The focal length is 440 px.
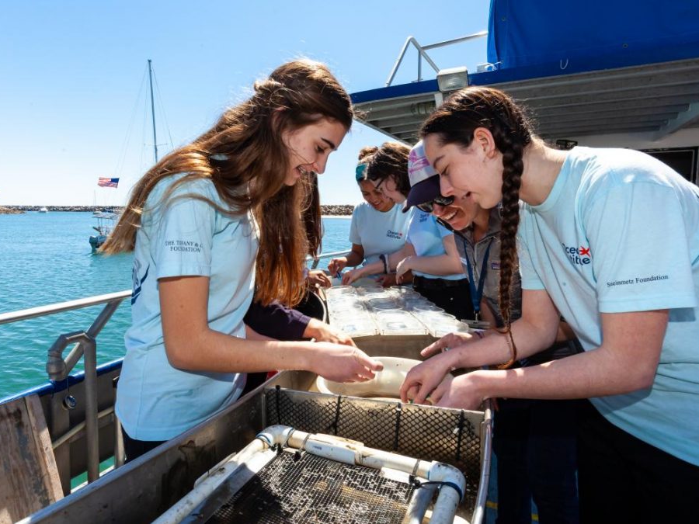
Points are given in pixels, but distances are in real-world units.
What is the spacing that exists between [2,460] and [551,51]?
5186mm

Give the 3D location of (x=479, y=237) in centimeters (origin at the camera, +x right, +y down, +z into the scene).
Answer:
(66, -13, 221)

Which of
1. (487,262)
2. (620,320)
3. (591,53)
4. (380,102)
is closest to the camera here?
(620,320)

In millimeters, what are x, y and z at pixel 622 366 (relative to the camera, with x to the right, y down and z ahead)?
(705, 271, 1099)

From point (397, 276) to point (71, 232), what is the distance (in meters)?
92.4

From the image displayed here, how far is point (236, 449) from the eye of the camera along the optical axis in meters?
1.29

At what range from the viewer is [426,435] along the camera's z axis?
1.22m

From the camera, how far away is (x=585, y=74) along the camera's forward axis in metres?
4.09

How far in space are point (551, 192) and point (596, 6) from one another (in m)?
3.78

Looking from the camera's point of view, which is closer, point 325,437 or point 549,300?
point 325,437

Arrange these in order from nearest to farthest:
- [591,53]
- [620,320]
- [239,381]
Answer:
[620,320] < [239,381] < [591,53]

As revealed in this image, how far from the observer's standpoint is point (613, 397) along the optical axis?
1465 millimetres

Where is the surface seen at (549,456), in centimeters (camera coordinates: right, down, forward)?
(87, 85, 187)

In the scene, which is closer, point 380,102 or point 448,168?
point 448,168

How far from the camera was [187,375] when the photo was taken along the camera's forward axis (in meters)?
1.44

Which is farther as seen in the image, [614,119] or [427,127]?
[614,119]

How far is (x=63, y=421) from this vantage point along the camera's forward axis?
9.30 feet

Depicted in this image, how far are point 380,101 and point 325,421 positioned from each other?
185 inches

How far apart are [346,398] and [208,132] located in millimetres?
979

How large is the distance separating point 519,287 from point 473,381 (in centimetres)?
93

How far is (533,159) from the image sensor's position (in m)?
1.37

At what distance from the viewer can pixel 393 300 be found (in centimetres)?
288

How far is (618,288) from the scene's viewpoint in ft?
3.54
